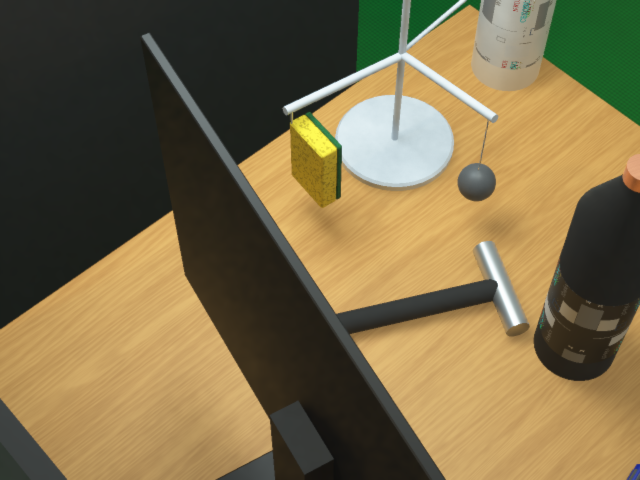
Given 60 in, is the surface at <227, 438> nearer the camera than that?
a: No b: Yes
b
Which of the sponge near <316, 159> or the surface at <211, 98> is the shorter distance from the camera?
a: the surface at <211, 98> b: the sponge near <316, 159>
b
The hammer near <450, 299> — depth?
a: 47 in b: 83 in
a
